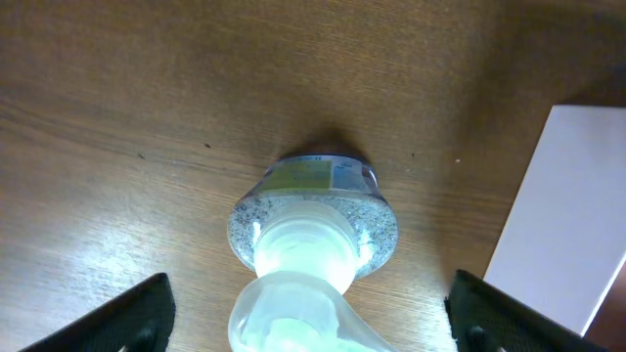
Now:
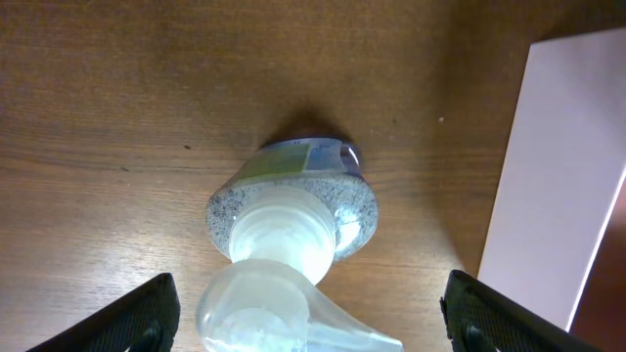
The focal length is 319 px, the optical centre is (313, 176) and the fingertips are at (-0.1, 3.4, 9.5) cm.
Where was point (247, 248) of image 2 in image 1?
[275, 258]
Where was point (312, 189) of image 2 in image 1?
[339, 207]
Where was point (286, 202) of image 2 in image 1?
[315, 217]
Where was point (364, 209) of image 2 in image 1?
[385, 232]
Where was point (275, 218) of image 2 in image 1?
[305, 232]
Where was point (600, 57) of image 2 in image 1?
[618, 131]
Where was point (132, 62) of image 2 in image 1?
[171, 55]
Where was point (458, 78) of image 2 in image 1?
[480, 124]
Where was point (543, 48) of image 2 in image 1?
[564, 111]
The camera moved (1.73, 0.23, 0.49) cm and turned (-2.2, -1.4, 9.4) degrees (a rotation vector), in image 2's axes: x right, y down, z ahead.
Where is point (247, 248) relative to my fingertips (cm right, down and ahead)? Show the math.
Same point in image 1: (275, 258)
Lens distortion: small
Without the rotation = (275, 258) rotated by (2.2, 1.4, -9.4) degrees = (296, 249)
Shift in x = 296 - 247 = 49 px
Pixels from centre = 296 - 313 = -17 px
Depth = (focal length * move right - pixels from centre * move ahead) / shift = (319 * 1.73 - (-17) * 0.49) / 49 = (551.87 - (-8.33)) / 49 = 560.2 / 49 = 11.4 cm
Right of the camera = (x - centre x) * depth / focal length = (247 - 313) * 11.4 / 319 = -2.4 cm
Down from the camera = (y - centre y) * depth / focal length = (248 - 176) * 11.4 / 319 = 2.6 cm
Offset = (right, down, depth) - fingertips = (-2.4, 2.6, 11.4) - (-0.1, 3.4, 9.5) = (-2.3, -0.8, 1.9) cm
Is that point where the fingertips would close? no
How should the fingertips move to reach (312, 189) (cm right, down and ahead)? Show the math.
Same point in image 1: (339, 207)
Lens distortion: small
Without the rotation = (339, 207) rotated by (2.2, 1.4, -9.4) degrees = (350, 189)
Shift in x = 350 - 312 = 38 px
Pixels from centre = 350 - 313 = 37 px
Depth = (focal length * move right - pixels from centre * move ahead) / shift = (319 * 1.73 - 37 * 0.49) / 38 = (551.87 - 18.13) / 38 = 533.74 / 38 = 14.0 cm
Right of the camera = (x - centre x) * depth / focal length = (312 - 313) * 14.0 / 319 = 0.0 cm
Down from the camera = (y - centre y) * depth / focal length = (189 - 176) * 14.0 / 319 = 0.6 cm
Offset = (right, down, depth) - fingertips = (0.0, 0.6, 14.0) - (-0.1, 3.4, 9.5) = (0.1, -2.8, 4.5) cm
Is that point where the fingertips would close? no
